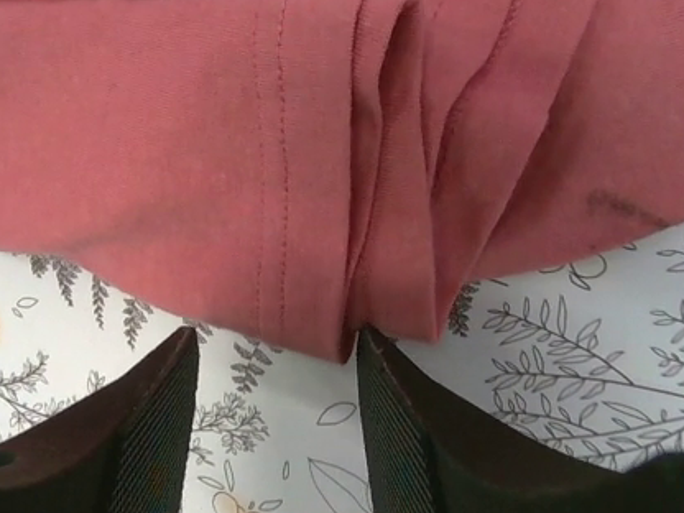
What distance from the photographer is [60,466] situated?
69 millimetres

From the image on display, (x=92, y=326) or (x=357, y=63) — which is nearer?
(x=357, y=63)

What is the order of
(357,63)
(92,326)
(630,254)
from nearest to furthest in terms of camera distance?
(357,63) → (630,254) → (92,326)

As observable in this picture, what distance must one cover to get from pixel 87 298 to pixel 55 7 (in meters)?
0.086

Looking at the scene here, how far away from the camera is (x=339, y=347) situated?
15.1 cm

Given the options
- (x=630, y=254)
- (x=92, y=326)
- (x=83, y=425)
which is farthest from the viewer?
(x=92, y=326)

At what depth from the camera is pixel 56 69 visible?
0.495ft

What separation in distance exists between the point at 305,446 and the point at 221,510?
0.038 meters

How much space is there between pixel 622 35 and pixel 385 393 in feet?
0.275

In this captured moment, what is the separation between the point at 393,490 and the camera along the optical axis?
0.106m

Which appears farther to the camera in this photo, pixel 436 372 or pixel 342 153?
pixel 436 372

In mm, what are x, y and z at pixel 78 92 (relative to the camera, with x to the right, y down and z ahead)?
(-63, -39, 150)

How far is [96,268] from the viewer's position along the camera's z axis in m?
0.166

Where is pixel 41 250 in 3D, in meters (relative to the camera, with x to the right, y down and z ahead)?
(-0.081, -0.002, 0.167)

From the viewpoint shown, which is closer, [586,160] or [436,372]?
[586,160]

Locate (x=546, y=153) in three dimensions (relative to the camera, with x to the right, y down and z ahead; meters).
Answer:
(0.041, -0.021, 0.135)

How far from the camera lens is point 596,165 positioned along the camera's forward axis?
133 millimetres

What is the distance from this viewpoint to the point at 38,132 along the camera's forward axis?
15.6 centimetres

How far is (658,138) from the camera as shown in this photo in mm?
131

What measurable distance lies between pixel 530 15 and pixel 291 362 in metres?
0.101

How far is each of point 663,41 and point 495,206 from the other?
1.74 inches

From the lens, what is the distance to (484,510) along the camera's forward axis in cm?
6.0

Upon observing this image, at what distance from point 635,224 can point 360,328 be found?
0.061 m
